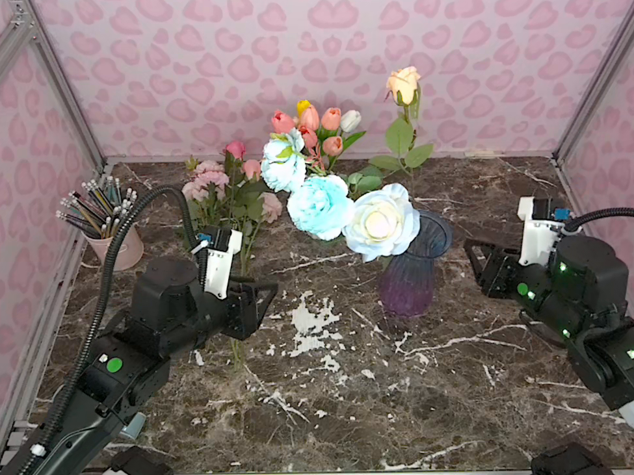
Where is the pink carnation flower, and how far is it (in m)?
(211, 172), 1.079 m
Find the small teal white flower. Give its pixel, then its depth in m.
(283, 162), 0.524 m
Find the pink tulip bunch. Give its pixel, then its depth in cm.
(326, 136), 83.3 cm
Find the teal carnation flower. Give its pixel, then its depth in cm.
(321, 204), 55.4 cm
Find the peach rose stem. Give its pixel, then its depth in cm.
(403, 84), 73.9 cm
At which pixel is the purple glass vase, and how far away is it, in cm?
(409, 301), 95.7 cm
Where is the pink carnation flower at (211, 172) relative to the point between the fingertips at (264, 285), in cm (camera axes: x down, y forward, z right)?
-18.8, 35.2, -14.9
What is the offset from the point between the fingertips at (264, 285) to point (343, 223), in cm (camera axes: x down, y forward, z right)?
-10.1, -15.8, 10.4
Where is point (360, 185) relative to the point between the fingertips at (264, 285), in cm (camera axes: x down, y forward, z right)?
-14.6, -12.0, 12.9
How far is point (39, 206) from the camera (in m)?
1.04
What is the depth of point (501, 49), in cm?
104.5
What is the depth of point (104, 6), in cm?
96.3
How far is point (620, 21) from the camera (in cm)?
99.4
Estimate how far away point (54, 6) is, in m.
0.96
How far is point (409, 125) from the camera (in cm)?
77.4
